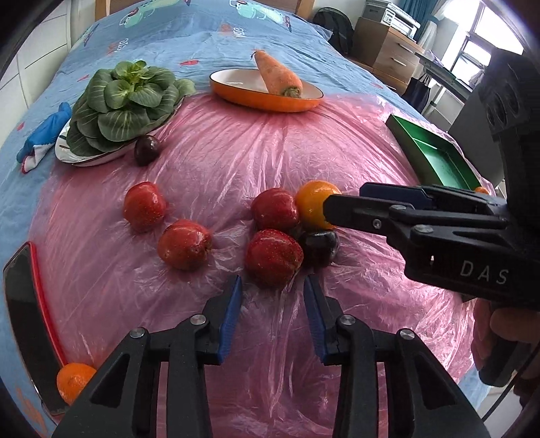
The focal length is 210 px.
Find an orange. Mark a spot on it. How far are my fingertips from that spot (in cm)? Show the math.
Where the fingertips would meet: at (270, 281), depth: about 13.1 cm
Orange: at (310, 198), depth: about 13.8 cm
Forward = object depth - fingertip depth = 13.8 - 13.1 = 0.7 cm
Right of the fingertips: about 2.7 cm
Down from the fingertips: about -5.5 cm
Straight-line distance = sqrt(forward^2 + right^2 + down^2) = sqrt(0.7^2 + 2.7^2 + (-5.5)^2) = 6.2 cm
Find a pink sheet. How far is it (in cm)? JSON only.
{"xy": [107, 283], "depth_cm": 10.4}
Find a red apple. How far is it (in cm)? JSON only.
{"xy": [184, 245], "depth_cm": 11.2}
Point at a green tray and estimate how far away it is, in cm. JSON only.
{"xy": [435, 160], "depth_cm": 28.3}
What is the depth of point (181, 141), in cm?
17.3
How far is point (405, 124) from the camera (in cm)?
27.7
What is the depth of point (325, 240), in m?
0.132
